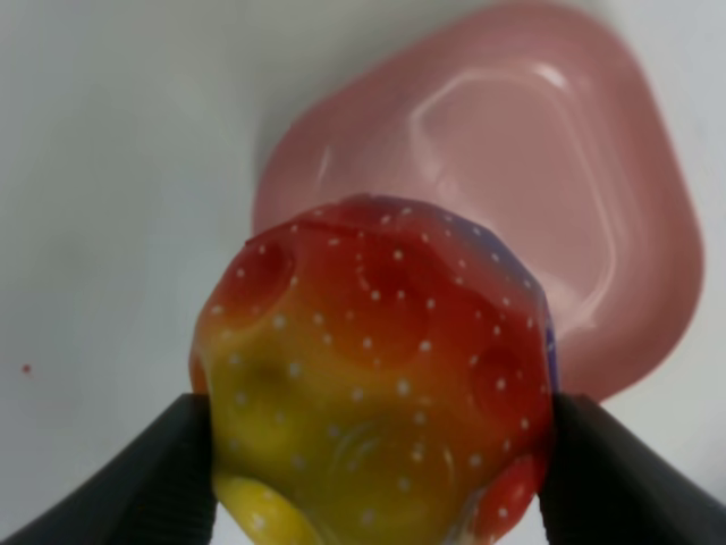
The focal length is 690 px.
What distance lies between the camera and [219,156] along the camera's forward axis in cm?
22.5

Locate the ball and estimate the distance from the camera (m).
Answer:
[374, 375], 0.100 m

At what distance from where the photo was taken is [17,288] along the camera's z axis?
23.2 cm

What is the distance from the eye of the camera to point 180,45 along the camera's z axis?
0.216 meters

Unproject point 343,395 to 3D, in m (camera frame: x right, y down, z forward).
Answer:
(-0.003, 0.018, 0.099)

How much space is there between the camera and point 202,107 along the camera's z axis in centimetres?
22.1

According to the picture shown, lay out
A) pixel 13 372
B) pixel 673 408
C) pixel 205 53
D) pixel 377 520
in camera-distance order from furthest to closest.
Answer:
pixel 673 408
pixel 13 372
pixel 205 53
pixel 377 520

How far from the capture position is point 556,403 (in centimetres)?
11.3

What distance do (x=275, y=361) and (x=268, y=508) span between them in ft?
0.075

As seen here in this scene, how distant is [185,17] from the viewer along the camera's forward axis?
0.701 ft

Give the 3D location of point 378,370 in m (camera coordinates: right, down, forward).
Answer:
(0.002, 0.014, 0.100)

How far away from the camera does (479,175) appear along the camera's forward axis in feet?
0.762

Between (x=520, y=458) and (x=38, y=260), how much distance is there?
18.4 centimetres

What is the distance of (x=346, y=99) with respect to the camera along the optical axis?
0.709 ft

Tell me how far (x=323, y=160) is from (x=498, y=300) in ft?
0.423

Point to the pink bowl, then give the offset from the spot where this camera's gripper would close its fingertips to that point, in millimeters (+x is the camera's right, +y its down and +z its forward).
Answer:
[590,169], offset (73, -65, 115)

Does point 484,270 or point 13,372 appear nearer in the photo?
point 484,270

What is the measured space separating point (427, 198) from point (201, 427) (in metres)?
0.143

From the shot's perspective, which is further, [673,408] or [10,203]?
[673,408]
